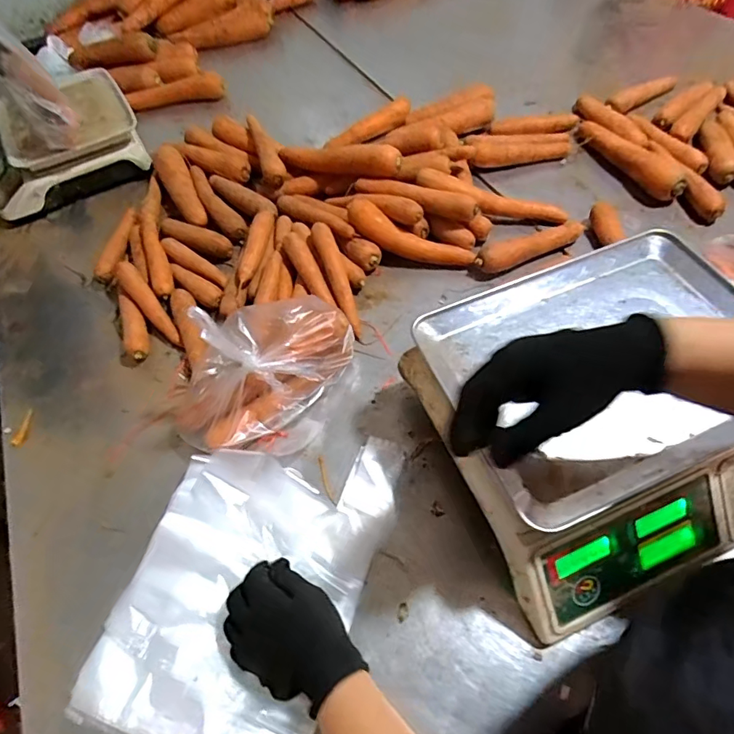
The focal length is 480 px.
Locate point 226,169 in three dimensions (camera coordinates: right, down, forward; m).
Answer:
(-0.247, -0.349, 0.854)

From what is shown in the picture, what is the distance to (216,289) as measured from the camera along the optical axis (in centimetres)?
69.3

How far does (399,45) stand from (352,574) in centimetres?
128.4

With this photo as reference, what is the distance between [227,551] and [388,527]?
0.550ft

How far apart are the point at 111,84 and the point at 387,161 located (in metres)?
0.613

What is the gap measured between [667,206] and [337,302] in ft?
1.764

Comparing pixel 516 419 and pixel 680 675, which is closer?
pixel 680 675

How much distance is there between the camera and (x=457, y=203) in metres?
0.712

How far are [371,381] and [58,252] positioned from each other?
0.602m

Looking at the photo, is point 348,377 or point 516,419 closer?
point 516,419

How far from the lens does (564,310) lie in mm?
513

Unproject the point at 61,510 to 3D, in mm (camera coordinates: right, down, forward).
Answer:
(-339, 160, 537)

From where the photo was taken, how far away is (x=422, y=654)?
44.4 centimetres

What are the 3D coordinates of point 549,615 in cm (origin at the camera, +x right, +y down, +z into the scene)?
(16.1, 21.9, 42.6)

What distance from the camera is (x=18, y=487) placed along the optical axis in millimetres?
556

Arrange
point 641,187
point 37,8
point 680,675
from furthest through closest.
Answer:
point 37,8
point 641,187
point 680,675

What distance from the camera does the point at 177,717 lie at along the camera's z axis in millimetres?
411

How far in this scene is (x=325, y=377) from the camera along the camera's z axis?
58.9 centimetres

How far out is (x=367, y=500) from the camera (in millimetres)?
511

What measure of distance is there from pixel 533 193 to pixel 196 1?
1100 mm

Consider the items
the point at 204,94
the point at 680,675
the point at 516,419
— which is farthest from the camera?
the point at 204,94

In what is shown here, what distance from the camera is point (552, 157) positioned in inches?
33.00
